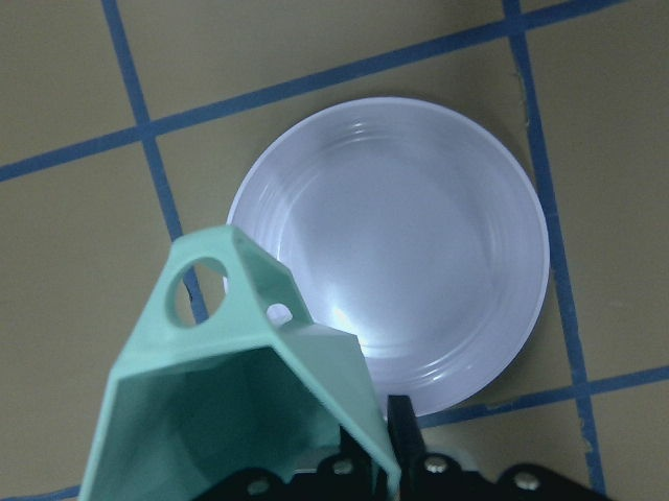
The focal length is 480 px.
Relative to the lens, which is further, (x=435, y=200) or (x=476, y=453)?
(x=476, y=453)

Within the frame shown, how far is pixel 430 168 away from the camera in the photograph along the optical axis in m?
0.302

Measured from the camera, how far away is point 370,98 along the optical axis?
28.1cm

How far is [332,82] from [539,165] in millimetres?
139

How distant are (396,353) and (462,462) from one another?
97 millimetres

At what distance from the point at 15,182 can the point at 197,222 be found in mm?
129

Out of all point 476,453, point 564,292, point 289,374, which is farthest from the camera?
point 476,453

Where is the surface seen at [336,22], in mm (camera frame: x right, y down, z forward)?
(-1, -141, 296)

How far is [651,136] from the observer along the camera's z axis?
0.294 metres

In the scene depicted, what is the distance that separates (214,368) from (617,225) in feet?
0.854

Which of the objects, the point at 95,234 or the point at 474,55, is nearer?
the point at 474,55

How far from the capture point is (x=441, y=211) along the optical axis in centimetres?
30.7

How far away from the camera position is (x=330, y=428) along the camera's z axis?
0.223 m

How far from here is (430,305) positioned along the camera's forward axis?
12.53 inches

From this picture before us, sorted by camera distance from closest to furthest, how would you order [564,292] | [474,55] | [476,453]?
[474,55] < [564,292] < [476,453]

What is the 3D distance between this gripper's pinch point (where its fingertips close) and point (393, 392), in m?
0.167

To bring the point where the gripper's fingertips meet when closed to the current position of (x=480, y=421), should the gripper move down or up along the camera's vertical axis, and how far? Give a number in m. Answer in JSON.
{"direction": "down", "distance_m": 0.060}

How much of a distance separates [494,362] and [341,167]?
0.517 feet

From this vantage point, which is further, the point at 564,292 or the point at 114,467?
the point at 564,292

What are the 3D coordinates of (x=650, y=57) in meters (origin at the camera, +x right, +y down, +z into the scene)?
(0.186, -0.116, 0.286)

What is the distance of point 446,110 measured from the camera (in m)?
0.279

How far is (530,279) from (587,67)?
132 millimetres

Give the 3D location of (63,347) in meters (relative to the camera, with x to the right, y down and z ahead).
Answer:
(-0.199, 0.069, 0.351)

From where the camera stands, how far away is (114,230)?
331 mm

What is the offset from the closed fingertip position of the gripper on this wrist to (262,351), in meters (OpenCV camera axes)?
(-0.048, -0.011, 0.069)

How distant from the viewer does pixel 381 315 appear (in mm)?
322

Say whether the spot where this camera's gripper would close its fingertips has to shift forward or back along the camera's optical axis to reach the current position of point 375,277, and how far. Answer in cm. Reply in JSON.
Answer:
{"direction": "forward", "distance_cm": 15.8}
